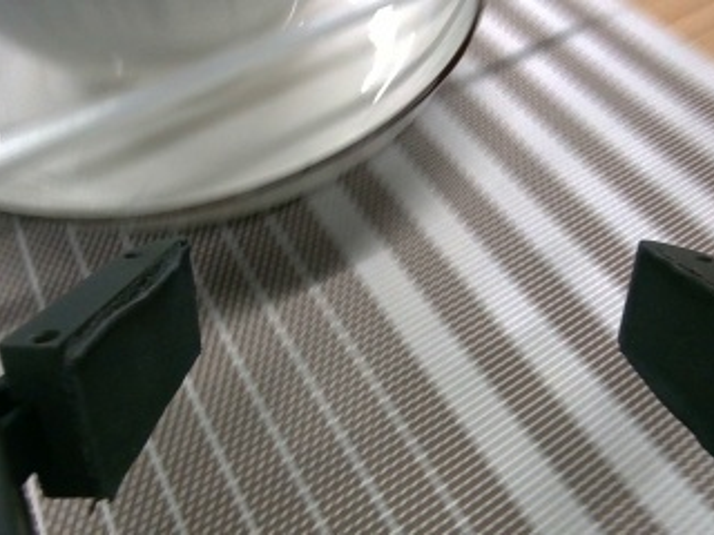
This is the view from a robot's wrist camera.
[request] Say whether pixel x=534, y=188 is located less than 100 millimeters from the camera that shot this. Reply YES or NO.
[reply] NO
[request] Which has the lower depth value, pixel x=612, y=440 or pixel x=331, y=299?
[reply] Pixel x=612, y=440.
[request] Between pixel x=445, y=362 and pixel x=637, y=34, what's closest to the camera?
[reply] Pixel x=445, y=362 is in front.
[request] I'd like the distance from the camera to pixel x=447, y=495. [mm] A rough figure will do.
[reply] Approximately 103 millimeters.
